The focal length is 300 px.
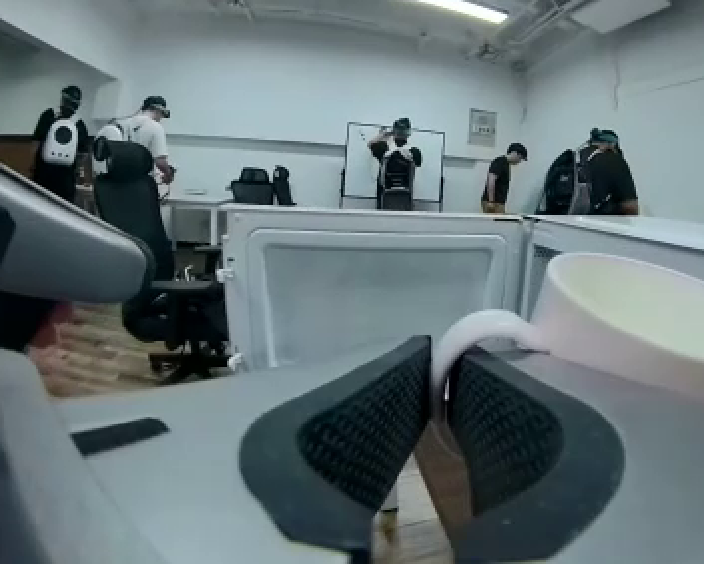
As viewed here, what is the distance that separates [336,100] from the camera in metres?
3.49

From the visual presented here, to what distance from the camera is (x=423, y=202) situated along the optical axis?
138.52 inches

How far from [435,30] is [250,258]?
408.5 cm

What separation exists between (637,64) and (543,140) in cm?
164.0

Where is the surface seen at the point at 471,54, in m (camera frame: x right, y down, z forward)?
(1.509, -3.100, 3.128)

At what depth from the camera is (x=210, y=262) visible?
1651mm

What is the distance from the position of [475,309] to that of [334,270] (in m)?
0.18

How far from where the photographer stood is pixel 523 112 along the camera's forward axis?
3.51m

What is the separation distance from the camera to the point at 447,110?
3525 mm

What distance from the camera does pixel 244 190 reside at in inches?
130.90

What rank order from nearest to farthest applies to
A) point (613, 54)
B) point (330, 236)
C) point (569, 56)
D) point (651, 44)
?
point (330, 236) < point (651, 44) < point (613, 54) < point (569, 56)

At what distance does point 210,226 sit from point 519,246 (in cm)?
412.0

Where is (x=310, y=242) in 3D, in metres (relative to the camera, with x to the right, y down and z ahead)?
(-0.046, -0.042, 0.334)

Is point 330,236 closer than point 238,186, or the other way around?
point 330,236

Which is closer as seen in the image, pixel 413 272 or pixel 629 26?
pixel 413 272

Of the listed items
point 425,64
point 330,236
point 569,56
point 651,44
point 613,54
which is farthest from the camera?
point 425,64

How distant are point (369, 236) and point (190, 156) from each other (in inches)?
168.72

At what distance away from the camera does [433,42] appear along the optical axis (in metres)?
3.20

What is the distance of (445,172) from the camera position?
12.610 ft

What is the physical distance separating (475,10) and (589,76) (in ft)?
5.33

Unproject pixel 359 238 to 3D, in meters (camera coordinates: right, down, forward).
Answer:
(0.008, -0.047, 0.329)

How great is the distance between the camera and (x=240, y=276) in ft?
1.16

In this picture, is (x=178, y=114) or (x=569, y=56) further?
(x=178, y=114)
